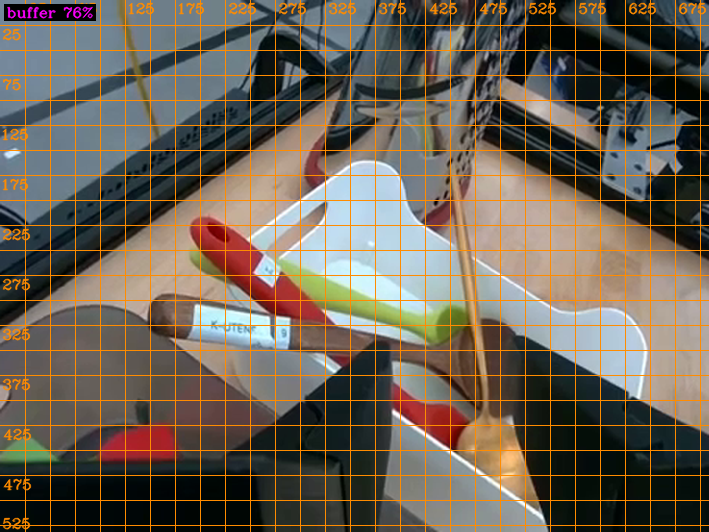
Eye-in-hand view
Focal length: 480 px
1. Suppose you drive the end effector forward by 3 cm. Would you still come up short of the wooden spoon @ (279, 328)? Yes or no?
Yes
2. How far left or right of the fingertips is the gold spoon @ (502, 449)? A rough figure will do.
4 cm right
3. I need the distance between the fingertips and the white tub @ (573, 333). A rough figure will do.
About 20 cm
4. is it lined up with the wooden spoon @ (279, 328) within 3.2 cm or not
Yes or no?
No
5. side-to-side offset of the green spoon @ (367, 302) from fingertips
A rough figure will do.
3 cm left
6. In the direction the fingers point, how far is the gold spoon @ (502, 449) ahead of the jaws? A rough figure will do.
About 10 cm
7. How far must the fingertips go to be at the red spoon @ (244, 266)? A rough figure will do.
About 10 cm
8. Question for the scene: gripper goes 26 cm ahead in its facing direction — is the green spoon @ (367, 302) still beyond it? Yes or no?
No
